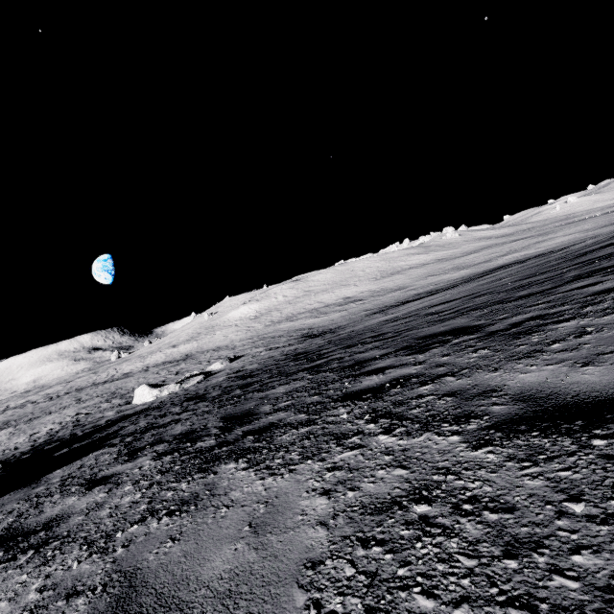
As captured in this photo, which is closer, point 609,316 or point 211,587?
point 211,587

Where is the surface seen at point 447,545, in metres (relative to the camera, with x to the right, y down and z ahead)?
(0.58, 0.99, 1.27)

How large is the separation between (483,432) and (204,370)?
27006mm

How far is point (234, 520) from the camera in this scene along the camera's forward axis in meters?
2.01

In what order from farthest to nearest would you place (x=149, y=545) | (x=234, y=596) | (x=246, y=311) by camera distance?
(x=246, y=311) > (x=149, y=545) > (x=234, y=596)

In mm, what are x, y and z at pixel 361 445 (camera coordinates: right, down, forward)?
(428, 1094, 2422)

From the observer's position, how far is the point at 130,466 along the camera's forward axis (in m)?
4.32

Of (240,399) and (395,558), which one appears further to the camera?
(240,399)

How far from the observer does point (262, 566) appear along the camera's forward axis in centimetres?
152

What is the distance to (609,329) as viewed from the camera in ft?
9.76

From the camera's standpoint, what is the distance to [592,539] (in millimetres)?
1094

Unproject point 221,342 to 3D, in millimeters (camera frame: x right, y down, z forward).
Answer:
(-14299, 5991, 51125)

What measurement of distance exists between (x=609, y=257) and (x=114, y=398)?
35.1m

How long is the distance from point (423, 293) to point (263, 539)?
105 feet

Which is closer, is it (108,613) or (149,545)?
(108,613)

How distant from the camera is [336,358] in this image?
25.7 ft

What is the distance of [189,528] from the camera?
2.11 m

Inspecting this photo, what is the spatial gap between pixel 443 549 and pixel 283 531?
88cm

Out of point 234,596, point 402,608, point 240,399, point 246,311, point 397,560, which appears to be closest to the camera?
point 402,608

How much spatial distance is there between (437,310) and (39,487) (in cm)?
1092

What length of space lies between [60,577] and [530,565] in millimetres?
2782

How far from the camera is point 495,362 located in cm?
322

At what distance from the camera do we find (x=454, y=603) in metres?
1.04
